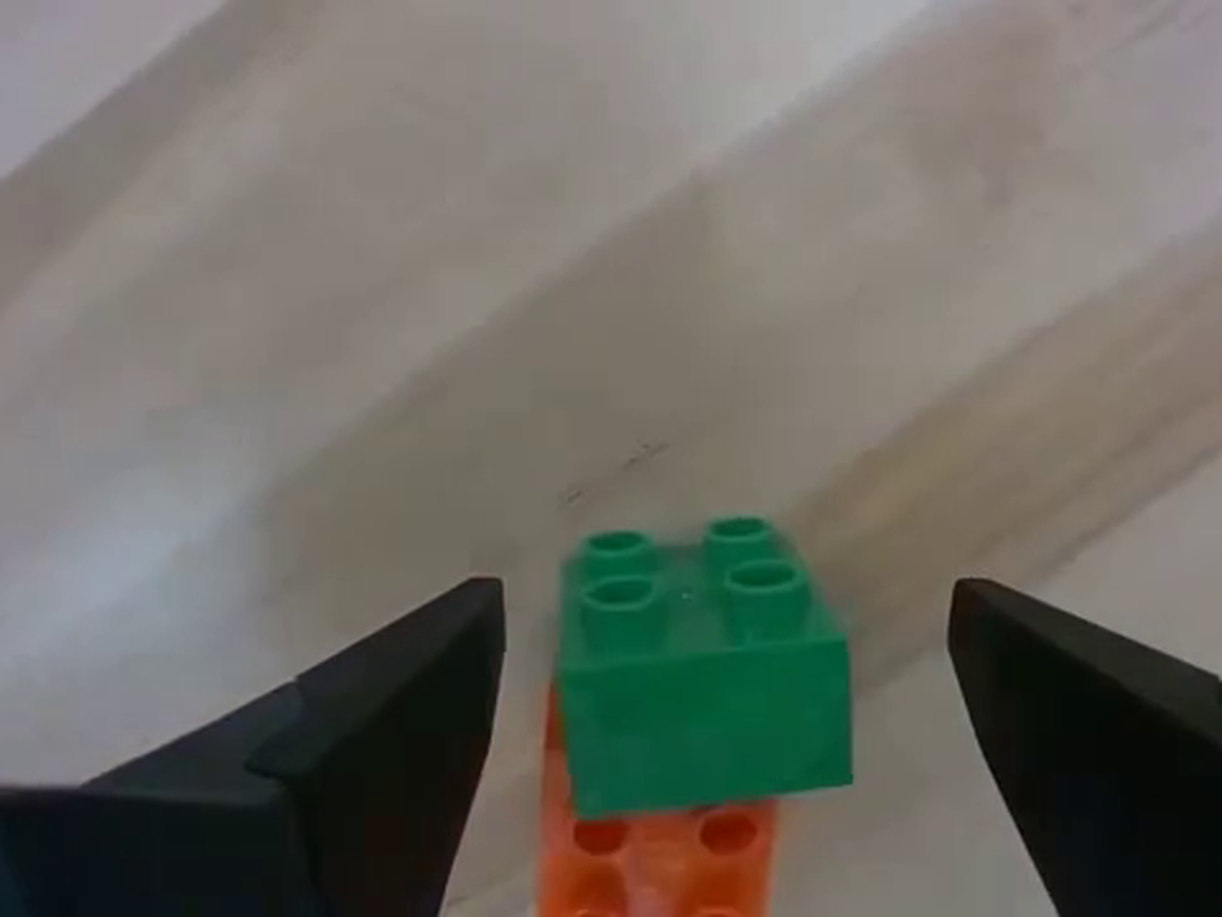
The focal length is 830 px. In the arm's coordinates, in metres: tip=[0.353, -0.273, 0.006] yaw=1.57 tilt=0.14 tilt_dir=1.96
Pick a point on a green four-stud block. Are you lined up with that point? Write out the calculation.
Green four-stud block: at (698, 676)
Going straight down, the gripper lands at: (732, 610)
Error right in the picture ≈ -0.008 m
Error up in the picture ≈ 0.005 m (measured in the arm's xy plane; from this camera angle, the point appears below the landing spot)
Picture right, in the arm's axes = (cos(yaw), sin(yaw)) = (cos(1.57), sin(1.57)) = (0.001, 1.000)
Picture up, in the arm's axes = (-sin(yaw), cos(yaw)) = (-1.000, 0.001)
Move = error right · picture right + error up · picture up = -0.008 · (0.001, 1.000) + 0.005 · (-1.000, 0.001) = (-0.005, -0.008) m
Goal = tip + move = (0.353, -0.273) + (-0.005, -0.008) = (0.348, -0.281) m
Distance to move = √((-0.005)² + (-0.008)²) = 0.009 m
Lined up (within 0.02 m)? 0.009 < 0.02, so yes
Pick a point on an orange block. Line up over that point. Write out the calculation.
Orange block: at (650, 839)
Going straight down, the gripper lands at: (732, 610)
Error right in the picture ≈ -0.013 m
Error up in the picture ≈ -0.021 m
Picture right, in the arm's axes = (cos(yaw), sin(yaw)) = (cos(1.57), sin(1.57)) = (0.001, 1.000)
Picture up, in the arm's axes = (-sin(yaw), cos(yaw)) = (-1.000, 0.001)
Move = error right · picture right + error up · picture up = -0.013 · (0.001, 1.000) + (-0.021) · (-1.000, 0.001) = (0.021, -0.013) m
Goal = tip + move = (0.353, -0.273) + (0.021, -0.013) = (0.374, -0.286) m
Distance to move = √(0.021² + (-0.013)²) = 0.025 m
Lined up to begin with (within 0.02 m)? 0.025 ≥ 0.02, so no
